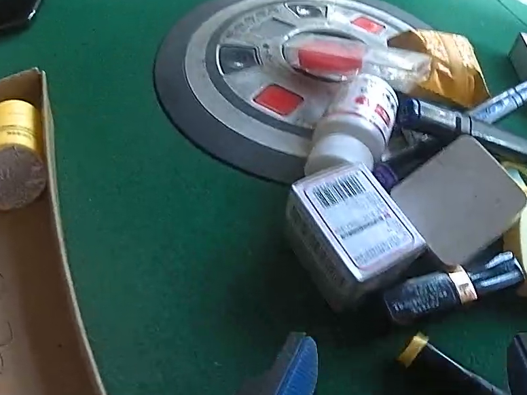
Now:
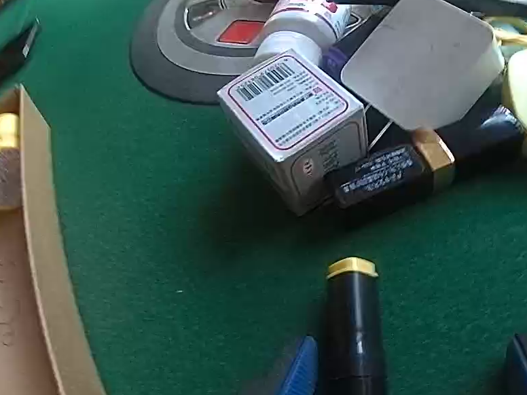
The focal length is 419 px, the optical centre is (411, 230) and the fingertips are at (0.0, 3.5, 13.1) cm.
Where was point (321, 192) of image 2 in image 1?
[367, 300]
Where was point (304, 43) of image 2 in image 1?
[364, 153]
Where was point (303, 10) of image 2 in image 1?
[368, 122]
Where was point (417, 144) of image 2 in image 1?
[450, 276]
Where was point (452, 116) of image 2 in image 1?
[476, 256]
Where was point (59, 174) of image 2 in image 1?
[70, 191]
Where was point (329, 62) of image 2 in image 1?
[380, 177]
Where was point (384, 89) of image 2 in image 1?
[430, 221]
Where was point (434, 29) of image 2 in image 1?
[480, 179]
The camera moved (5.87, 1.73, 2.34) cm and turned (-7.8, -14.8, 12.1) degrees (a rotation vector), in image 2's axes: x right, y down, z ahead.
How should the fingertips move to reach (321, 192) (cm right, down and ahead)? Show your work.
In image 1: (367, 300)
Lens distortion: small
With the camera's turn undone = (367, 300) rotated by (7.8, 14.8, -12.1) degrees = (485, 239)
Shift in x = 485 - 321 = 164 px
Pixels from centre = 485 - 411 = 74 px
Depth = (focal length * move right - pixels from centre * move ahead) / shift = (419 * 5.87 - 74 * 2.34) / 164 = (2459.53 - 173.16) / 164 = 2286.37 / 164 = 13.9 cm
Right of the camera = (x - centre x) * depth / focal length = (321 - 411) * 13.9 / 419 = -3.0 cm
Down from the camera = (y - centre y) * depth / focal length = (192 - 230) * 13.9 / 419 = -1.3 cm
Offset = (right, down, depth) - fingertips = (-3.0, -1.3, 13.9) - (0.0, 3.5, 13.1) = (-3.0, -4.8, 0.8) cm
Between the fingers? no
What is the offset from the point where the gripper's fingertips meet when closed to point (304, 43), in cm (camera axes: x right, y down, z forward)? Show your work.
In image 1: (364, 153)
Lens distortion: significant, but it mostly cancels in the depth
With the camera's turn undone = (364, 153) rotated by (7.8, 14.8, -12.1) degrees = (451, 93)
Shift in x = 451 - 304 = 147 px
Pixels from centre = 451 - 411 = 40 px
Depth = (focal length * move right - pixels from centre * move ahead) / shift = (419 * 5.87 - 40 * 2.34) / 147 = (2459.53 - 93.6) / 147 = 2365.93 / 147 = 16.1 cm
Right of the camera ≈ -4.5 cm
Down from the camera ≈ -7.9 cm
Offset = (right, down, depth) - fingertips = (-4.5, -7.9, 16.1) - (0.0, 3.5, 13.1) = (-4.5, -11.4, 3.0) cm
Between the fingers? no
